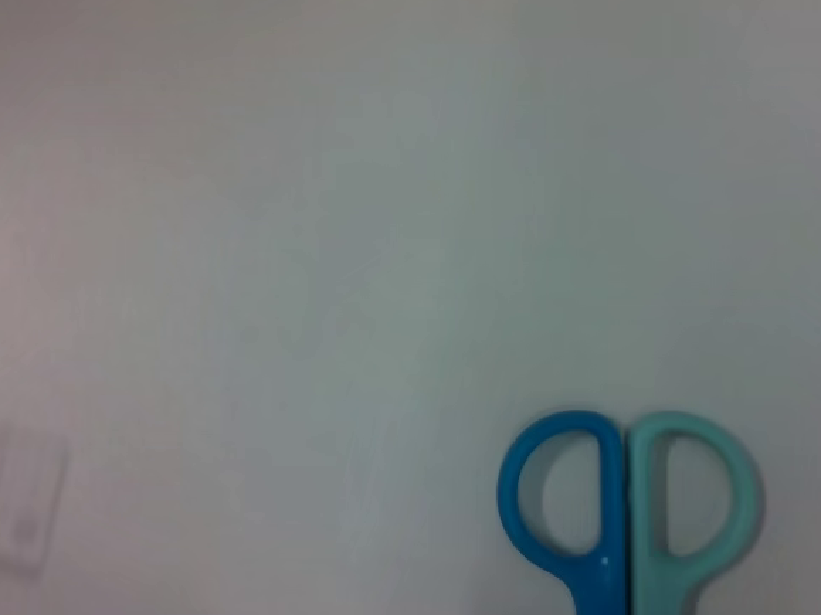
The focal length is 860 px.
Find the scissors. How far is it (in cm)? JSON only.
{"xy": [664, 580], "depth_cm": 17.9}
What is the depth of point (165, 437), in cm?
19.9
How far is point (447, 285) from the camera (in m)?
0.20
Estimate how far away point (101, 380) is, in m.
0.20
